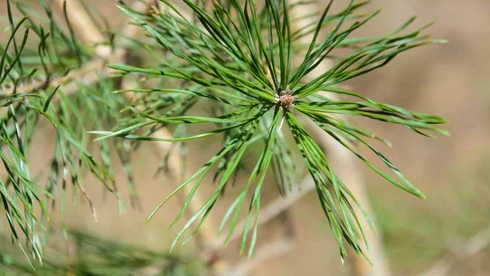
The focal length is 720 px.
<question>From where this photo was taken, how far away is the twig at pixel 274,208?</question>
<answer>0.332 metres</answer>
